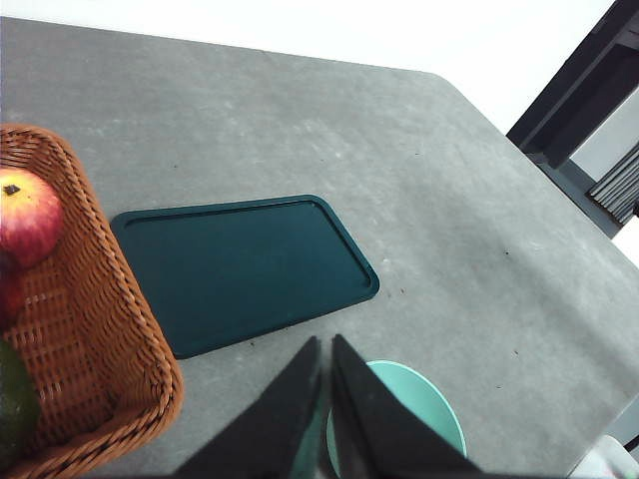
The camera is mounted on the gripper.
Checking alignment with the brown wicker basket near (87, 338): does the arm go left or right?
left
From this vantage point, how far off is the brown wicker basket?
approx. 34.6 cm
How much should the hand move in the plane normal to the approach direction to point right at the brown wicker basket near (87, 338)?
18.3 cm left / 12.1 cm down
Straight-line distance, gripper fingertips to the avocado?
approx. 24.0 cm
